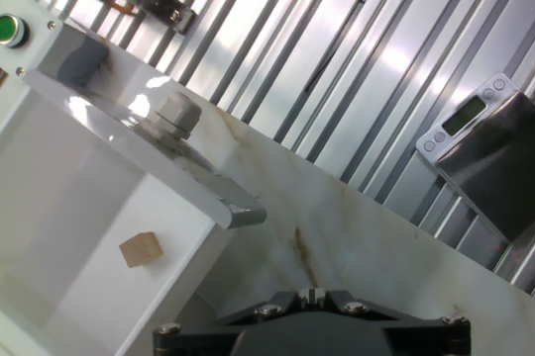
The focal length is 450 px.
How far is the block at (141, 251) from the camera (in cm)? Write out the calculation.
Actual span ≈ 2.2 cm
Edges: (134, 236), (147, 262)
Apparent span = √((147 − 134)² + (262 − 236)²) = 29 px
Depth = focal length × actual span ÷ apparent span = 450 × 2.2 ÷ 29 = 34.1 cm
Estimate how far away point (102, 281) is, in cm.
35.8
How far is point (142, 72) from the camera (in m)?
0.479
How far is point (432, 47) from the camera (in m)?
0.442
